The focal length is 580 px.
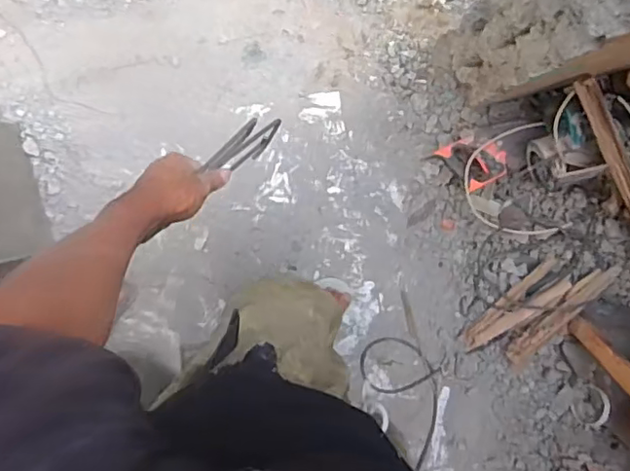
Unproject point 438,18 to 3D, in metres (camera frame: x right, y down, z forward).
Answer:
(0.300, -0.524, 1.328)

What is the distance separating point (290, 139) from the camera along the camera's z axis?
1323mm

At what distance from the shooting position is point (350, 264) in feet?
4.447

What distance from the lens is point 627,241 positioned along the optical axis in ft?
4.014

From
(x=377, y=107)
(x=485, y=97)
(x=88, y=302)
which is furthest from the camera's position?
(x=377, y=107)

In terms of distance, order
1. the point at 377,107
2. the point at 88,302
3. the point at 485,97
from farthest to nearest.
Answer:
1. the point at 377,107
2. the point at 485,97
3. the point at 88,302

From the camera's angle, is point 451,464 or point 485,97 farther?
point 451,464

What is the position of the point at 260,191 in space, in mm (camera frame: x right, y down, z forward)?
(-117, -104, 1337)

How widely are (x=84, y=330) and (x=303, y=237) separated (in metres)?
0.965

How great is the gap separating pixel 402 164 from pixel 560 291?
466mm

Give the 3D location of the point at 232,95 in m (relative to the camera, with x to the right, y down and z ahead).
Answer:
(-0.180, -0.315, 1.304)

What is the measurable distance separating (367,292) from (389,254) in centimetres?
10.2

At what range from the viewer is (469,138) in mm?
1228

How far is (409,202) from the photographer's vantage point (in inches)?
52.63

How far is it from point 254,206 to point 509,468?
874 mm

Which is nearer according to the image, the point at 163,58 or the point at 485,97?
the point at 485,97

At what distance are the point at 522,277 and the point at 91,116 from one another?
1.037 metres

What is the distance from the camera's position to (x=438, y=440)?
4.606 feet

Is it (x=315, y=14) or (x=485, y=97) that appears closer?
(x=485, y=97)

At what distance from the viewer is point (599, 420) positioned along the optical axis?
4.464ft

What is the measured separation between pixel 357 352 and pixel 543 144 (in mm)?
635

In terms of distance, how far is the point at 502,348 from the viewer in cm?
133.4

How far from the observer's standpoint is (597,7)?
24.64 inches
